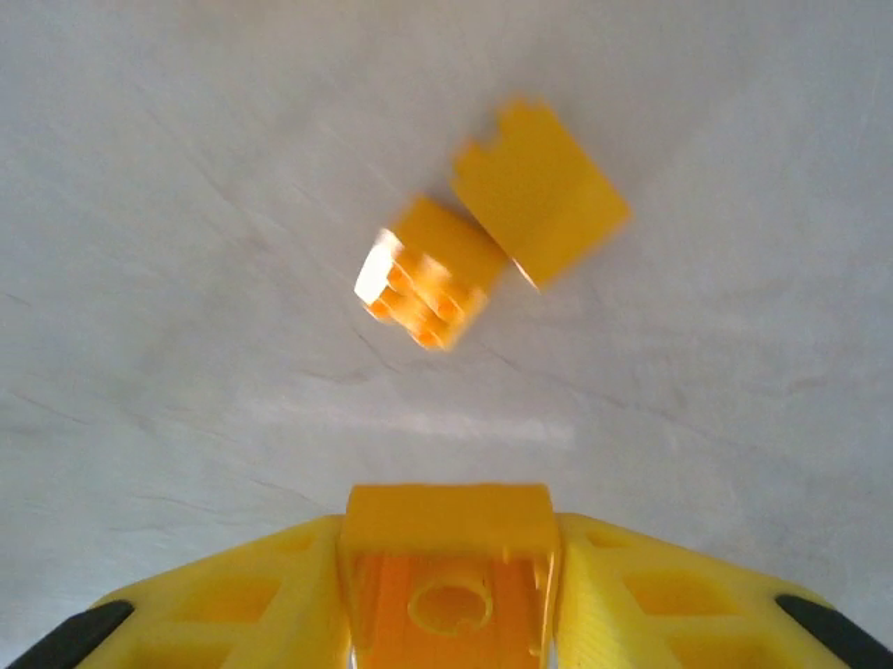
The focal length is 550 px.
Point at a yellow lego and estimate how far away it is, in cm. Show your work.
Position in the image: (429, 272)
Opposite edges: (377, 241), (482, 306)
Size in pixels = √((482 − 377)² + (306 − 241)²) = 123 px
Physical size ≈ 3.4 cm
Depth = focal length × physical size / size in pixels = 550 × 3.4 / 123 = 15.2 cm
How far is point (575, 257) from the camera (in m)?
0.146
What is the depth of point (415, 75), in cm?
15.0
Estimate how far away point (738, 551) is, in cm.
18.7
